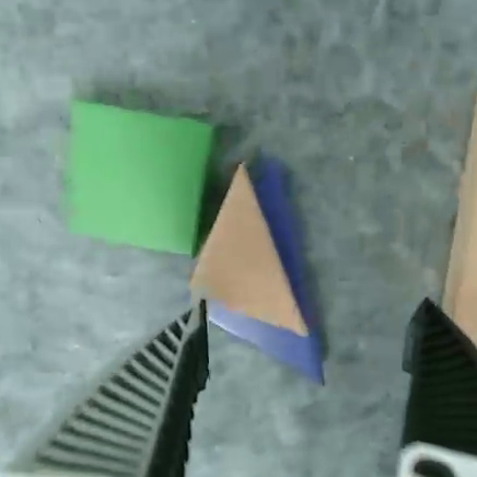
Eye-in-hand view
Q1. camera to the purple triangle near [291, 349] distance pls
Answer in centimetres.
A1. 14.7

Q2. What's the green square's width in centimetres?
A2. 3.6

Q3. Estimate the camera's range to the green square. Answer in centimetres.
A3. 13.5

Q4. Between the purple triangle near [291, 349] and the tan triangle near [237, 272], how far is it in centimetres?
A4. 3.1

Q5. i need the depth for the tan triangle near [237, 272]
Answer in centimetres.
A5. 13.4

